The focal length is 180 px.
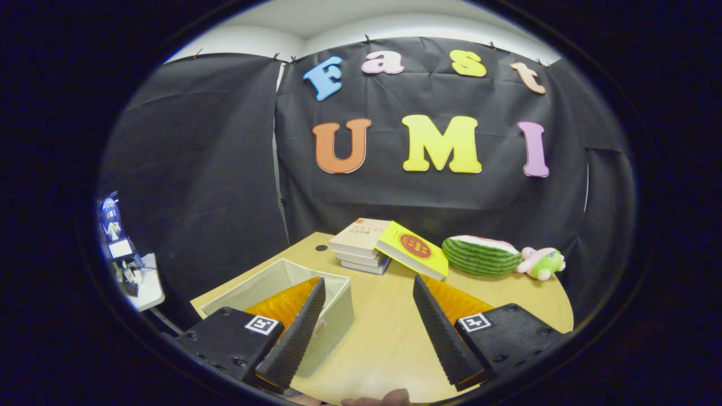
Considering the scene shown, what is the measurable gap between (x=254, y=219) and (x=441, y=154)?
106.3 centimetres

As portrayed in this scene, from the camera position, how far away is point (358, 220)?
0.797 m

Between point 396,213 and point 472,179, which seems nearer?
point 472,179

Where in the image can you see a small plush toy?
[542, 262]

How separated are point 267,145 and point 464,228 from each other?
1.215 m

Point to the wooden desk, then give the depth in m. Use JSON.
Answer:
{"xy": [383, 338], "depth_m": 0.315}

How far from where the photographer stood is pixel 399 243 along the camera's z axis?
0.550 metres

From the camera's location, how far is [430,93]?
0.667m

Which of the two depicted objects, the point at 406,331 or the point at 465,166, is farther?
the point at 465,166

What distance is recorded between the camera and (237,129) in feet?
2.494

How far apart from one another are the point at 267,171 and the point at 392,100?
835 mm

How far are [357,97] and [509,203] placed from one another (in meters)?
0.953

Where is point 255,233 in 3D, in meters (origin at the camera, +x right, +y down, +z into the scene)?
(-0.659, 0.154, 0.934)

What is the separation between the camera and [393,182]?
849 millimetres

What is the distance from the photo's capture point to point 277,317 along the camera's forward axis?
8.0cm

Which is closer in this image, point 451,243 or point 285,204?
point 451,243

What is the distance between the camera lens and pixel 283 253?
770 millimetres

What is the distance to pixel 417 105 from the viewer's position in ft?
2.330

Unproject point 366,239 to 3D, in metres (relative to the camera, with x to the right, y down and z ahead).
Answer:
(-0.005, 0.112, 0.610)

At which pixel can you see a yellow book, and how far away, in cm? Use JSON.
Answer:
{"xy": [412, 249], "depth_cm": 55.7}

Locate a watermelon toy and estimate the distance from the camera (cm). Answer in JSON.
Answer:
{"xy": [480, 255], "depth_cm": 49.4}

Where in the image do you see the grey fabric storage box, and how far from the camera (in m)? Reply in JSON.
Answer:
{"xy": [333, 316], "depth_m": 0.273}
